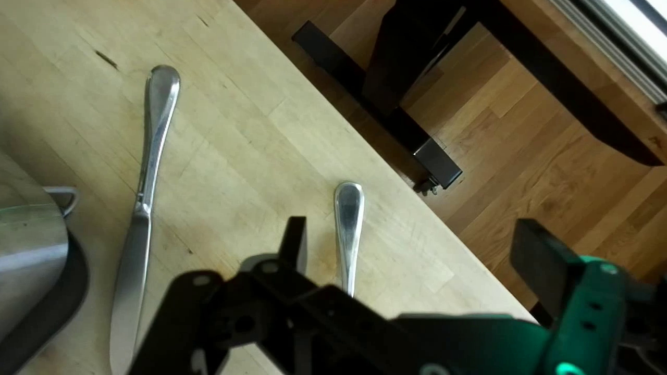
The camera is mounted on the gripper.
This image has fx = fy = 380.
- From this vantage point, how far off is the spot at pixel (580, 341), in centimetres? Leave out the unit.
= 7.8
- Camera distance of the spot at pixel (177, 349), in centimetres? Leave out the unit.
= 8.3
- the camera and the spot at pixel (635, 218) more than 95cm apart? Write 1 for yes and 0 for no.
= 1
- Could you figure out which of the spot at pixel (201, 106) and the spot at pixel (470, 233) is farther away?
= spot at pixel (470, 233)
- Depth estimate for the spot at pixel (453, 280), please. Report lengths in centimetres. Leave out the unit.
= 30.5
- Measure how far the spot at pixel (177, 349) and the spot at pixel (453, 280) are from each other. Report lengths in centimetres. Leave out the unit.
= 25.9
